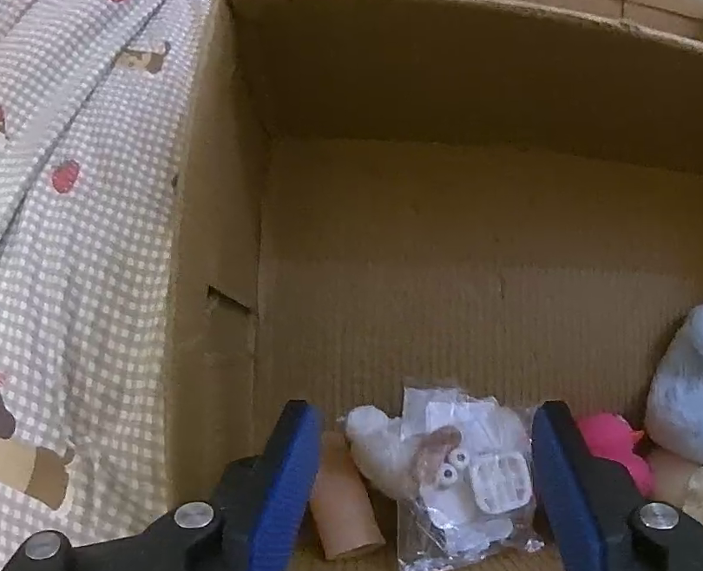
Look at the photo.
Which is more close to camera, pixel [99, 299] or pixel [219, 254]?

Pixel [219, 254]

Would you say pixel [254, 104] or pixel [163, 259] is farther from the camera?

Pixel [163, 259]

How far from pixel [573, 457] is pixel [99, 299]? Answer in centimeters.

Approx. 23.8 cm

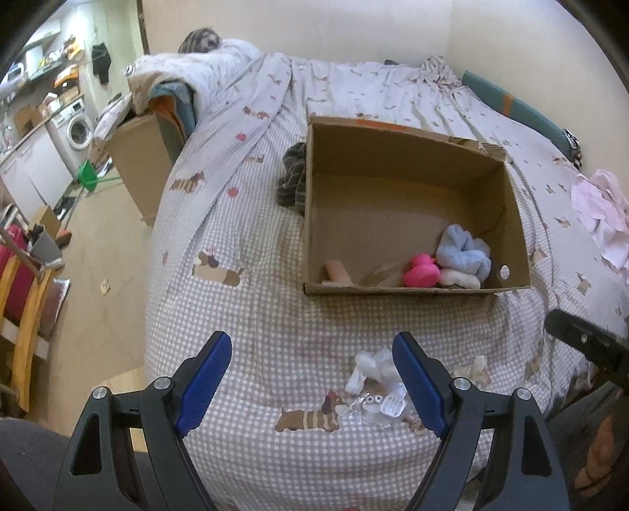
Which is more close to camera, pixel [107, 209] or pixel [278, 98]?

Pixel [278, 98]

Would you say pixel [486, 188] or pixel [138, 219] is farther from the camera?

Pixel [138, 219]

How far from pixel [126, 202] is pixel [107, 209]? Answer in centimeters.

Approx. 19.1 cm

